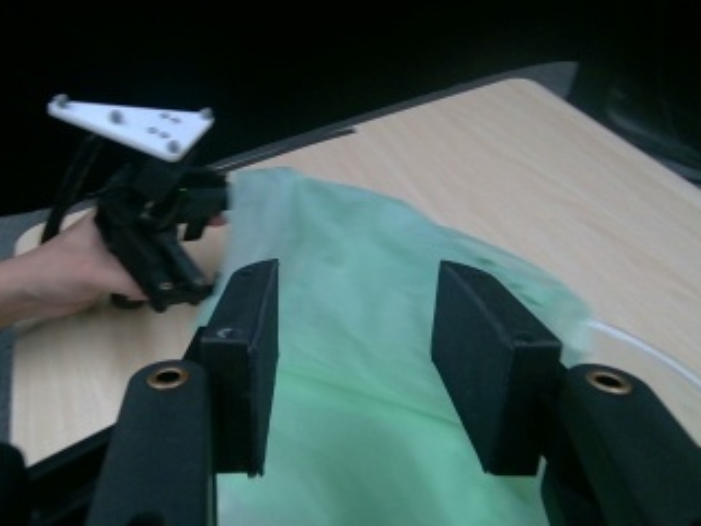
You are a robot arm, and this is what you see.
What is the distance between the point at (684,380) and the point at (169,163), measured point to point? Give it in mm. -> Approximately 362 mm.
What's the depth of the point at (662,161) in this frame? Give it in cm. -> Close to 148.3 cm.
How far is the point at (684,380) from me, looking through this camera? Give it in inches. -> Maybe 13.2 in.
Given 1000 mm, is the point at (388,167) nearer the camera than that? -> yep
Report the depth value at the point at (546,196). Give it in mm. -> That's 455 mm.
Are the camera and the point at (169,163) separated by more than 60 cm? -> nope
